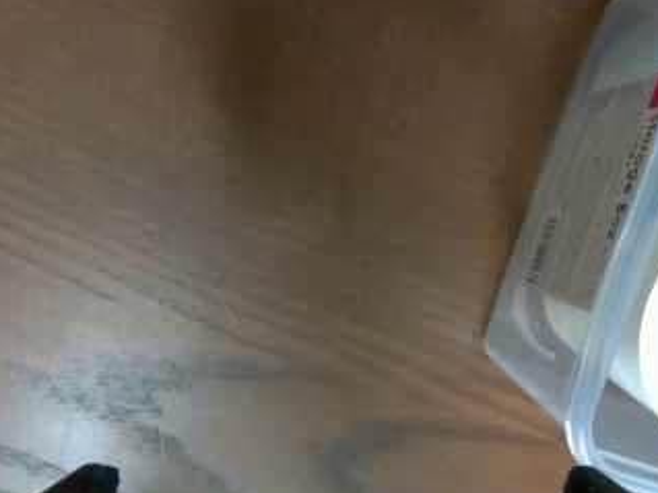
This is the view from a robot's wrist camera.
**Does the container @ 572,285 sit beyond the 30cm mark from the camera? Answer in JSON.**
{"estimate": false}

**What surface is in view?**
It is a brown surface with a wood grain and some worn marks.

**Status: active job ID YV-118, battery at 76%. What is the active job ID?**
YV-118

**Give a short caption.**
Labelled clear box at the table's edge

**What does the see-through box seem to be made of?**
It seems to be made of clear plastic.

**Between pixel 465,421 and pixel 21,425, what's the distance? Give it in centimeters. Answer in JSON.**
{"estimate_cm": 18.3}

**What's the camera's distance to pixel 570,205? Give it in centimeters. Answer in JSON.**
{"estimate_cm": 24.2}

